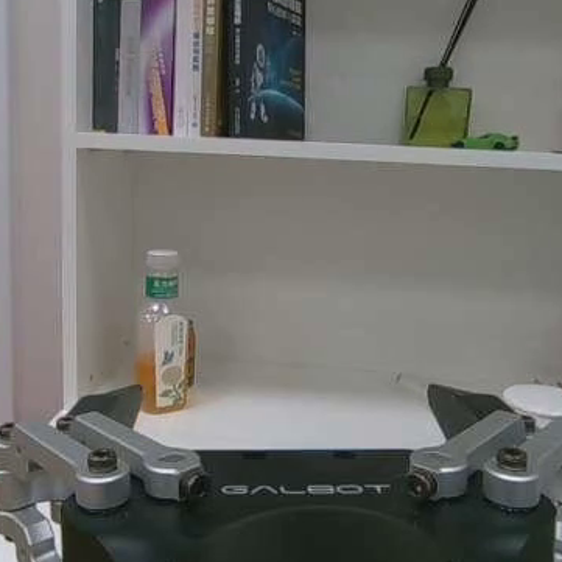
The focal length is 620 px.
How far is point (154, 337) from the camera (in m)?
0.747
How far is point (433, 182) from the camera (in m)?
0.910
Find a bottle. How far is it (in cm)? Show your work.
Position in the image: (164, 344)
Endpoints: (164, 249), (164, 411)
Size in pixels = 411 − 249 = 162 px
Actual size ≈ 20.4 cm
Distance = focal length × actual size / size in pixels = 620 × 20.4 / 162 = 78.1 cm
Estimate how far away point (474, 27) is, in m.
0.869
